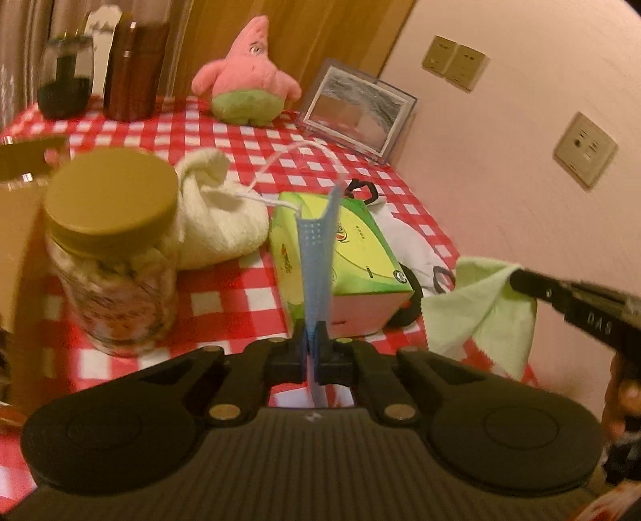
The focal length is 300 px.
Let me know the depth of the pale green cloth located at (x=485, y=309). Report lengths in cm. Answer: 21.1
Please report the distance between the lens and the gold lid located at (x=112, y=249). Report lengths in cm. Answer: 13.5
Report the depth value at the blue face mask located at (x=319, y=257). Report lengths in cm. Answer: 13.6
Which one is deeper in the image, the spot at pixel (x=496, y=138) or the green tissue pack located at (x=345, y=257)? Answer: spot at pixel (x=496, y=138)
